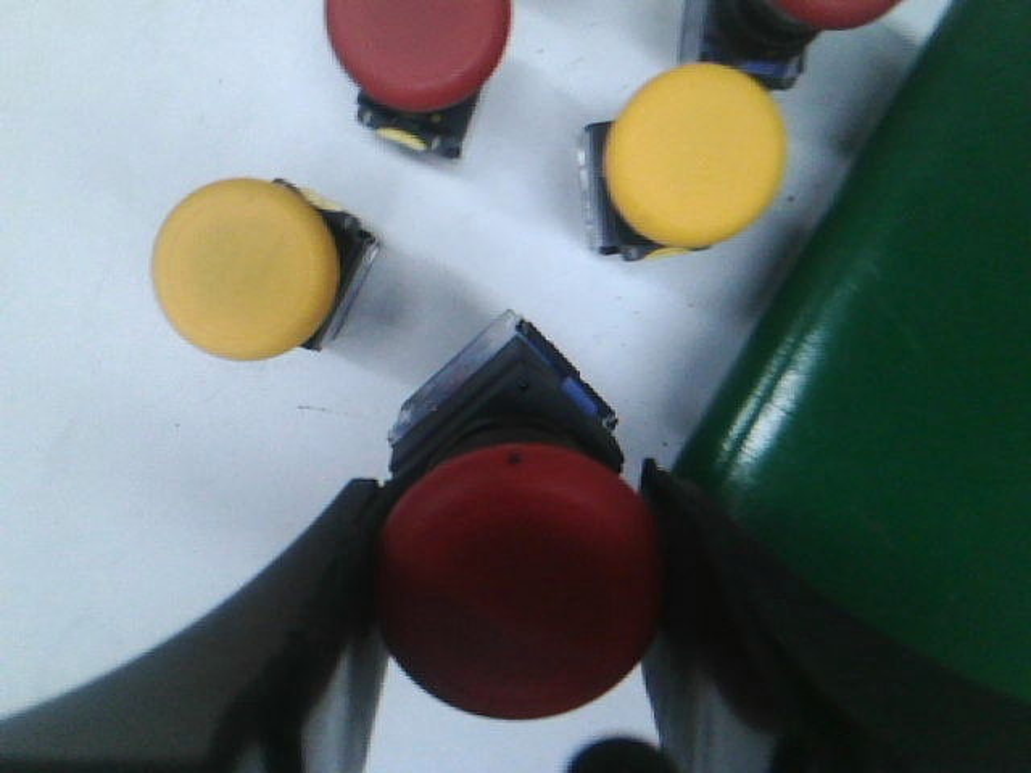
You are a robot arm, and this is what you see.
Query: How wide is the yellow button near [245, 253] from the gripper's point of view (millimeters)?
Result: 37 millimeters
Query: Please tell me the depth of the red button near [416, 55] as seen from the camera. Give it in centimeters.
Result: 16.2 centimeters
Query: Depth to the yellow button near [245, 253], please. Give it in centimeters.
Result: 16.5 centimeters
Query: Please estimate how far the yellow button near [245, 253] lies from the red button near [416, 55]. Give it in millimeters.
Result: 54 millimeters
